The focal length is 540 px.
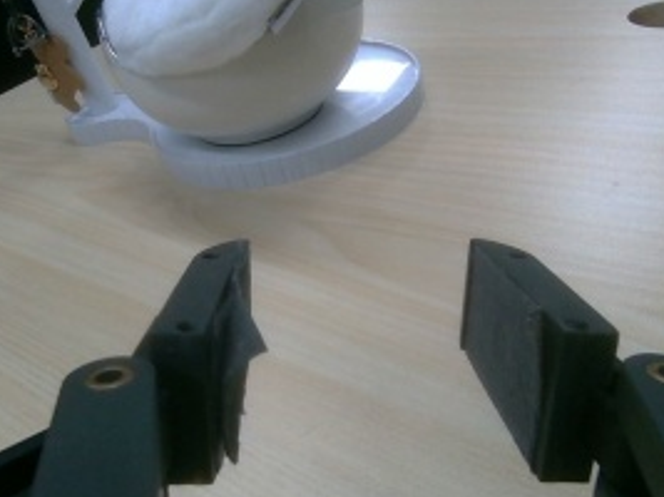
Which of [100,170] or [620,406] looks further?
[100,170]

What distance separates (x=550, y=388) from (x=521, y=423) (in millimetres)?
10

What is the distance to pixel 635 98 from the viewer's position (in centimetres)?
27.0

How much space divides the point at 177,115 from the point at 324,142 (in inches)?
2.86

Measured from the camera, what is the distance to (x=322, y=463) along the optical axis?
0.498 ft

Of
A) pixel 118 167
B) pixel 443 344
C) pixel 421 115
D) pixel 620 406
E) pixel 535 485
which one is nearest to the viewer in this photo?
pixel 620 406

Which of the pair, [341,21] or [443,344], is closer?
[443,344]

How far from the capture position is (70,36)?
34.7 centimetres

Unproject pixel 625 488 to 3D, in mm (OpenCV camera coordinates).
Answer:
(37, 30, 69)

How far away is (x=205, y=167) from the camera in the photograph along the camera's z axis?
281 millimetres

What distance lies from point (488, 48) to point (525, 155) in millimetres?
140

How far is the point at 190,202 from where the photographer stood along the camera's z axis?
28.0 centimetres

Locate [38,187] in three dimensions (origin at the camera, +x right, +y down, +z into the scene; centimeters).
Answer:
(-18.6, -3.9, 33.3)

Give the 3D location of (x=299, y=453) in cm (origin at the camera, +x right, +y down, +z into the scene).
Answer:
(-0.9, 5.9, 15.5)

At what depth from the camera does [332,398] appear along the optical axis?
0.17m

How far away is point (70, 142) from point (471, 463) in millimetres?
354

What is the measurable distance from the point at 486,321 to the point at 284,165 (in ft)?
0.63

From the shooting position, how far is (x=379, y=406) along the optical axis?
0.533ft

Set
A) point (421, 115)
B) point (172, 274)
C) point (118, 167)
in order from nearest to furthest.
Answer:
point (172, 274) < point (421, 115) < point (118, 167)

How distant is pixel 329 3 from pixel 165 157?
0.425 feet

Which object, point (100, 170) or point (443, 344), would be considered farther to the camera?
point (100, 170)

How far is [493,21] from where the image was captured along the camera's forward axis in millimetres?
395

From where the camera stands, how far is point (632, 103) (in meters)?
0.27
